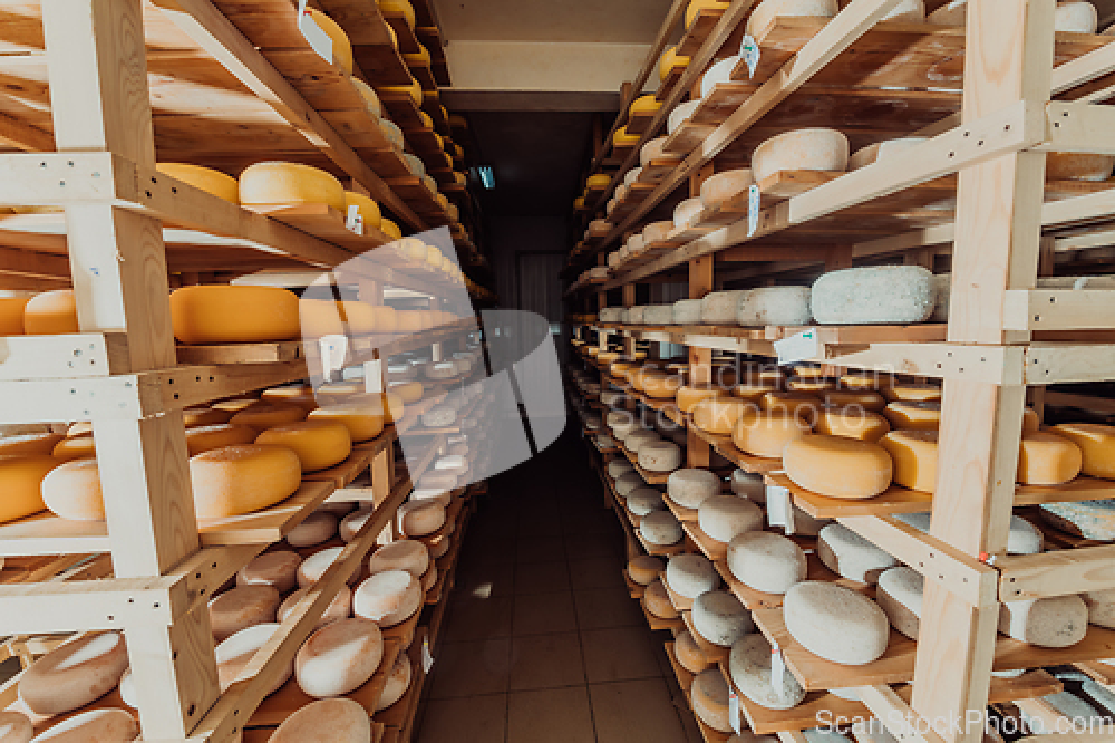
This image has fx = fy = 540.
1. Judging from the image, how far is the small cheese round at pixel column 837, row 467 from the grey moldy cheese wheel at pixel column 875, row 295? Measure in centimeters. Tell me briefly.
That's roughly 38.0 cm.
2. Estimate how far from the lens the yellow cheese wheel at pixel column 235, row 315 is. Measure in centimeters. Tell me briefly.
Estimated at 113.4 cm.
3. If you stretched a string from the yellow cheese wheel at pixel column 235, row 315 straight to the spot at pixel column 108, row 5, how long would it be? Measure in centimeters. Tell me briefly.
Best guess: 54.0 cm.
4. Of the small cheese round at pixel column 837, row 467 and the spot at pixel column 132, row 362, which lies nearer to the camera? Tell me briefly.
The closer one is the spot at pixel column 132, row 362.
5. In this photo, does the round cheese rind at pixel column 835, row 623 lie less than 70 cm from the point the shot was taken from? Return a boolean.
false
